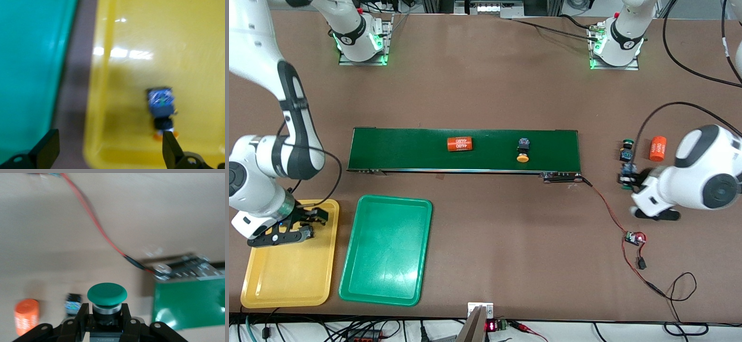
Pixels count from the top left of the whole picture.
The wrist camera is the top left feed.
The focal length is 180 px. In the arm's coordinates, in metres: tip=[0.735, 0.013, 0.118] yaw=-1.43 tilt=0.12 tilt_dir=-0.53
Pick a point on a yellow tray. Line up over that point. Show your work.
Yellow tray: pixel (196, 29)
Spot straight below the gripper: (111, 107)
Offset right in the picture: about 0.137 m
Offset up in the picture: about 0.122 m
Picture right, in the arm's axes = (cos(yaw), sin(yaw)) = (cos(-1.43), sin(-1.43)) = (0.140, -0.990)
Picture up, in the arm's axes = (-sin(yaw), cos(yaw)) = (0.990, 0.140)
Move = offset right * picture right + offset up * picture up = 0.137 * (0.140, -0.990) + 0.122 * (0.990, 0.140) = (0.140, -0.119) m
New position = tip + move = (0.735, 0.013) + (0.140, -0.119) = (0.875, -0.106) m
Distance to move = sqrt(0.140^2 + (-0.119)^2) = 0.184 m
Already lined up (within 0.02 m)? 0.184 >= 0.02, so no
